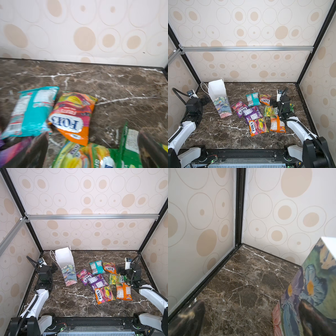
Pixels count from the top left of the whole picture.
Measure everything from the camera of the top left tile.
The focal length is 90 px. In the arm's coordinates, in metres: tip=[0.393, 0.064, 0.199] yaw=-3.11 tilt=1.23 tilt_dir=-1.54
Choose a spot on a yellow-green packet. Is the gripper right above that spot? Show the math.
Yellow-green packet: pixel (89, 155)
Going straight down, the gripper lands at: (92, 160)
Offset right in the picture ≈ -0.006 m
Offset up in the picture ≈ 0.008 m
Picture right, in the arm's axes = (cos(yaw), sin(yaw)) = (cos(-3.11), sin(-3.11)) = (-1.000, -0.032)
Picture up, in the arm's axes = (-sin(yaw), cos(yaw)) = (0.032, -1.000)
Move = offset right × picture right + offset up × picture up = -0.006 × (-1.000, -0.032) + 0.008 × (0.032, -1.000) = (0.006, -0.008) m
Goal = tip + move = (0.393, 0.064) + (0.006, -0.008) = (0.399, 0.056) m
Distance to move = √(0.006² + (-0.008)²) = 0.010 m
Lined up (within 0.02 m)? 0.010 < 0.02, so yes
